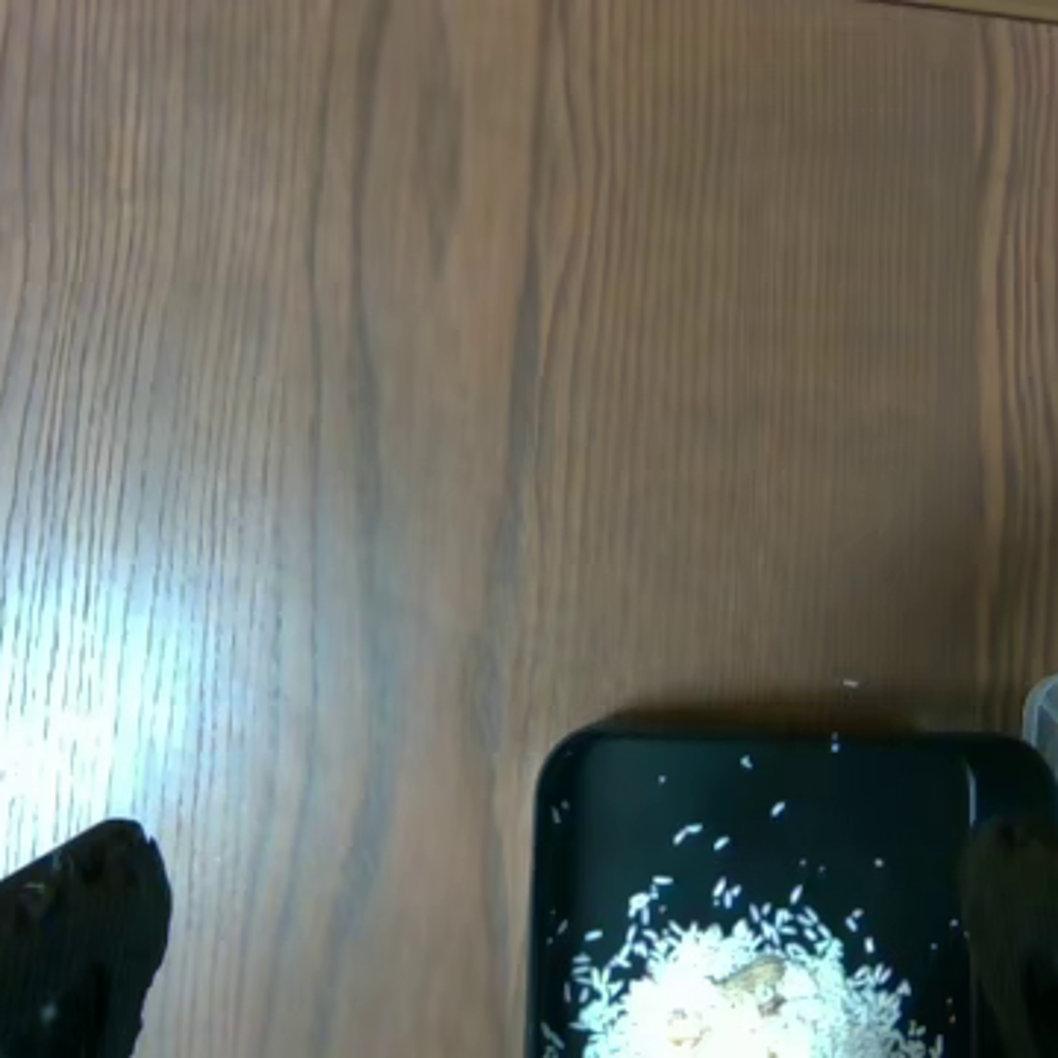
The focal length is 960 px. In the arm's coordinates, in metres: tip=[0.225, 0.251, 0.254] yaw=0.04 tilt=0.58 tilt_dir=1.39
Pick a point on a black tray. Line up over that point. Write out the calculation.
Black tray: at (886, 797)
Where the gripper would land: (452, 699)
Error right in the image ≈ 0.169 m
Error up in the image ≈ -0.038 m
Image right, in the arm's axes = (cos(yaw), sin(yaw)) = (cos(0.04), sin(0.04)) = (0.999, 0.040)
Image up, in the arm's axes = (-sin(yaw), cos(yaw)) = (-0.040, 0.999)
Move = error right * image right + error up * image up = 0.169 * (0.999, 0.040) + (-0.038) * (-0.040, 0.999) = (0.170, -0.031) m
Goal = tip + move = (0.225, 0.251) + (0.170, -0.031) = (0.395, 0.220) m
Length of the move = sqrt(0.170^2 + (-0.031)^2) = 0.173 m
Lined up before moving (within 0.02 m)? 0.173 >= 0.02, so no
